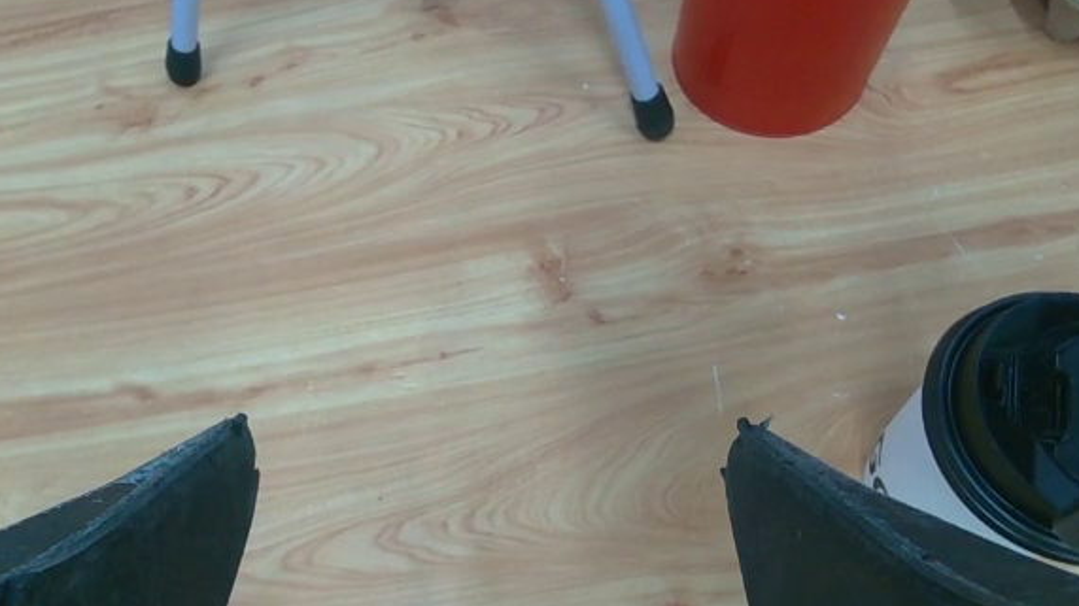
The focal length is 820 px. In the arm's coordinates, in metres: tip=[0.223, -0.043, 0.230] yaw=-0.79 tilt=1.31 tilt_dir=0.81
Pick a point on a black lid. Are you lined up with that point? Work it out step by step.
Black lid: pixel (1053, 369)
Going straight down, the gripper lands at: (534, 592)
Gap right in the picture ≈ 0.167 m
Gap up in the picture ≈ 0.052 m
Picture right, in the arm's axes = (cos(yaw), sin(yaw)) = (cos(-0.79), sin(-0.79)) = (0.704, -0.710)
Picture up, in the arm's axes = (-sin(yaw), cos(yaw)) = (0.710, 0.704)
Move = gap right × picture right + gap up × picture up = 0.167 × (0.704, -0.710) + 0.052 × (0.710, 0.704) = (0.154, -0.082) m
Target = tip + move = (0.223, -0.043) + (0.154, -0.082) = (0.377, -0.125) m
Length of the move = √(0.154² + (-0.082)²) = 0.174 m
Lined up (within 0.02 m)? 0.174 ≥ 0.02, so no
